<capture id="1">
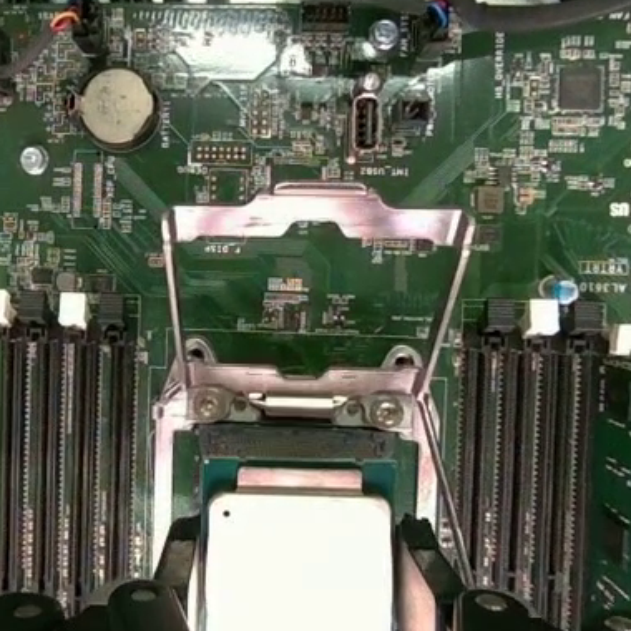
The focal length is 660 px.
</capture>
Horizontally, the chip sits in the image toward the right.
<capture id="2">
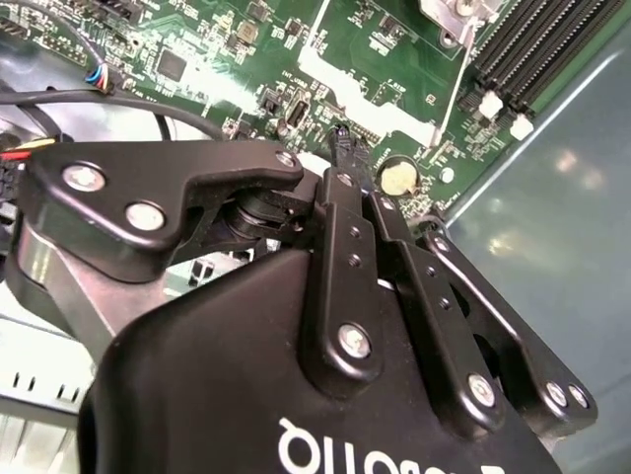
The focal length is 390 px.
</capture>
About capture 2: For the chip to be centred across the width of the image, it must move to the right.
